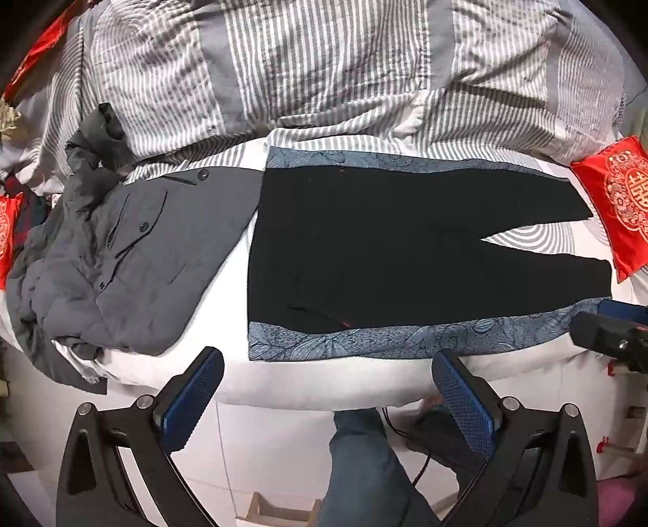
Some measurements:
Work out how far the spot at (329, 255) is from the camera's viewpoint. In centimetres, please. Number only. 33.9
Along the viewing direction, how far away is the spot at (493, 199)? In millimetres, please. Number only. 383
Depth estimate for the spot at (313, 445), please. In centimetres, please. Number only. 68.3
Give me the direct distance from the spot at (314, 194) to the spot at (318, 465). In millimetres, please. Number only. 815
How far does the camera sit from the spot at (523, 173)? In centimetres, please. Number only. 40.1
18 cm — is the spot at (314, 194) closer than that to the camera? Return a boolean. false
